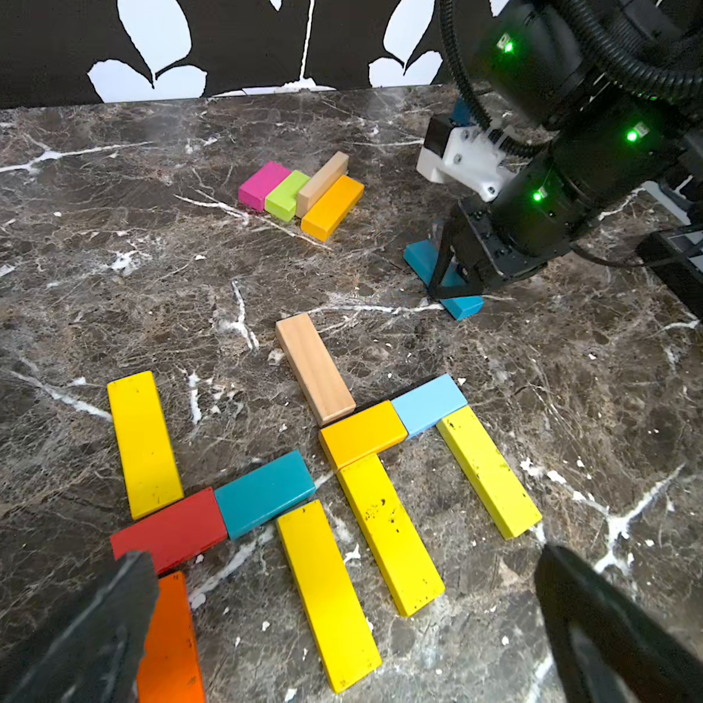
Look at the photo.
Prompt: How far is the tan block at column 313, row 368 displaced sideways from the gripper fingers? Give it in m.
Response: Left: 0.020 m

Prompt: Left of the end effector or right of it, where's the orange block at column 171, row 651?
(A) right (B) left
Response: B

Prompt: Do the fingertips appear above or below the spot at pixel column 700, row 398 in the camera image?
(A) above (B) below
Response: B

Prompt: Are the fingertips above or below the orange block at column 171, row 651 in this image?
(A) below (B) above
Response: B

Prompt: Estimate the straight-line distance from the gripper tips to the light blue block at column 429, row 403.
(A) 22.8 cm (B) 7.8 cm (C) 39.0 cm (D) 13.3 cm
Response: A

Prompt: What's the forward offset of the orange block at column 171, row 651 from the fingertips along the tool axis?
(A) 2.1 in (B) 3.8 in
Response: A

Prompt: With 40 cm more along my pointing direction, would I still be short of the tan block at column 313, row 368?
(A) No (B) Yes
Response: A

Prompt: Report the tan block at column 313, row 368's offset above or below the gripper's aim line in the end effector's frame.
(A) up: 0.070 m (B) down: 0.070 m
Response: B

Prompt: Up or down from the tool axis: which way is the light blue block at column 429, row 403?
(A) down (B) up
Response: A

